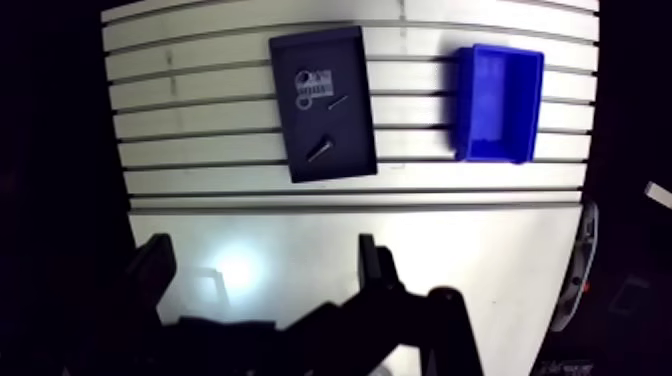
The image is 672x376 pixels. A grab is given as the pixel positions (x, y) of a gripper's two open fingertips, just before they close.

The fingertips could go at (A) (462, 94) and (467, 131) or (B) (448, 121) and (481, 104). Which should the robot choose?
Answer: B

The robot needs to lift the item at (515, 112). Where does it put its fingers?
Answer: [[454, 115], [476, 100]]

